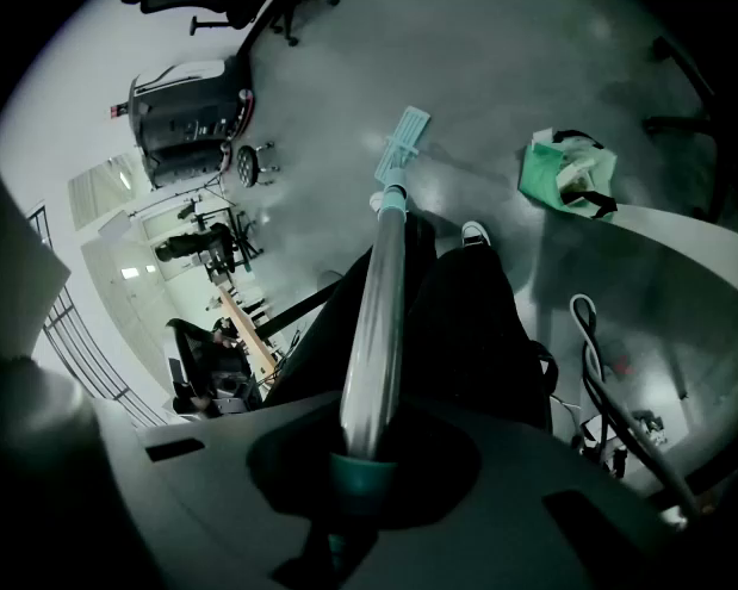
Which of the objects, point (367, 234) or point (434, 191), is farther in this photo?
point (367, 234)

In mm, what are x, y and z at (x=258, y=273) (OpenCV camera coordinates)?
(-1789, -352, 2637)

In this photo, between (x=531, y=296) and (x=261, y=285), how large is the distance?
337.1cm

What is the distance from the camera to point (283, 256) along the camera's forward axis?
1791 mm

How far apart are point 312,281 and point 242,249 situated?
5.232ft

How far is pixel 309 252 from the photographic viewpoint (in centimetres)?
144.0

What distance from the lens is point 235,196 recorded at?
194.2 centimetres

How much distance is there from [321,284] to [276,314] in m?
2.095

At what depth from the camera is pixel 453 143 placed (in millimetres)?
534

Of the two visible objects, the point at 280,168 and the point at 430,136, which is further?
the point at 280,168

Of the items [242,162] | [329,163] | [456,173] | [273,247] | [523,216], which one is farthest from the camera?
[273,247]

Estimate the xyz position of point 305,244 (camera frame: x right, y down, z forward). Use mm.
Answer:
(-526, -419, 1429)

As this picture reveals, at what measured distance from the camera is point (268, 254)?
202.0cm

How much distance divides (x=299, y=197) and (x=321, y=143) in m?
0.437

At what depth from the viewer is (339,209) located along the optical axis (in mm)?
1035

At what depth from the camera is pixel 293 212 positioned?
132.8cm

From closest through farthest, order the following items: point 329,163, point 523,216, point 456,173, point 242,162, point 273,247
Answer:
point 523,216
point 456,173
point 329,163
point 242,162
point 273,247

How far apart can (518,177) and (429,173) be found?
343 millimetres

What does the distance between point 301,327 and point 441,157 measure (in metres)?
2.573

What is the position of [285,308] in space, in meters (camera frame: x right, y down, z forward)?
(-1.244, 0.193, 2.539)

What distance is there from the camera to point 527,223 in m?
0.513

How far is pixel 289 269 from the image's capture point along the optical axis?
184.1cm

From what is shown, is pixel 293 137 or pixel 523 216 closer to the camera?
pixel 523 216
